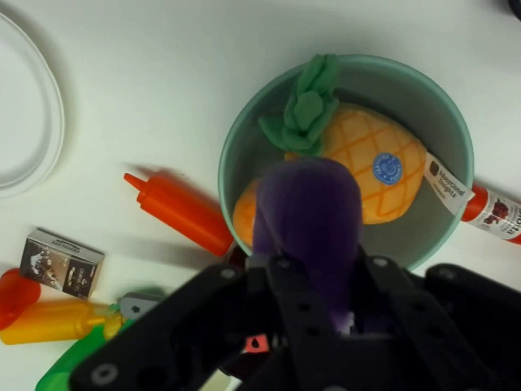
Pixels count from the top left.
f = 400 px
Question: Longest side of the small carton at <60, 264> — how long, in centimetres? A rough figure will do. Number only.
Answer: 8

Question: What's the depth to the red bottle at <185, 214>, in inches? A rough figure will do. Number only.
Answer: 14

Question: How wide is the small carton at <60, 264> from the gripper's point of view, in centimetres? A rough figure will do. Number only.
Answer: 5

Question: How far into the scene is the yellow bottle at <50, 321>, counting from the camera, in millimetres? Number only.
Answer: 410

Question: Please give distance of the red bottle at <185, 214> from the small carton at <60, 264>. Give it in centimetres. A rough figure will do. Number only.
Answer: 15

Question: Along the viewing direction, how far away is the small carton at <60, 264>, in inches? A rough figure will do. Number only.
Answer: 16

